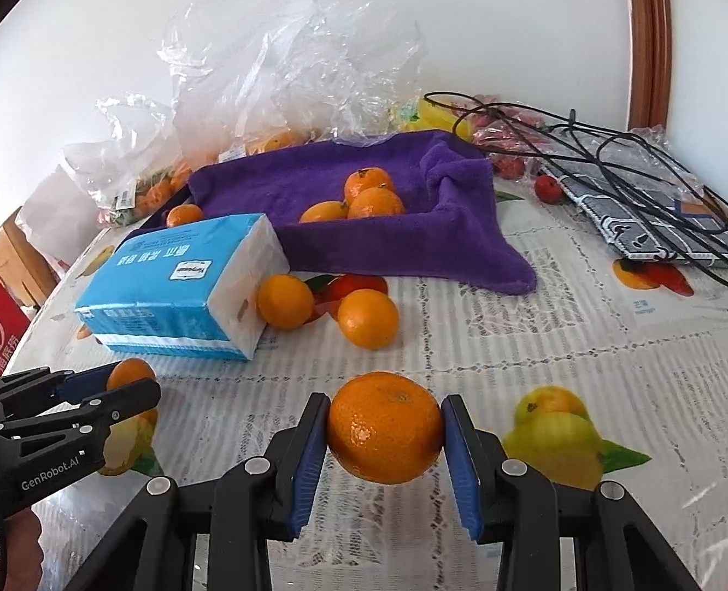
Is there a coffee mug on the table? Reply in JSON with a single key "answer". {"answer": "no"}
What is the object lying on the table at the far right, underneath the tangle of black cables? It is a flat grey item with a dark and white pattern, partly covered by clear plastic.
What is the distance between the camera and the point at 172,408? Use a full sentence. In camera coordinates, the point at 172,408 has a depth of 18 cm.
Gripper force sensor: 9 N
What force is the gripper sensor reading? 9 N
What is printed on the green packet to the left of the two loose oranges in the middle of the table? The packet is blue, not green; it has white writing.
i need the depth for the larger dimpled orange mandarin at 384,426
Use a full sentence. The distance between the camera and the larger dimpled orange mandarin at 384,426 comes out to 9 cm.
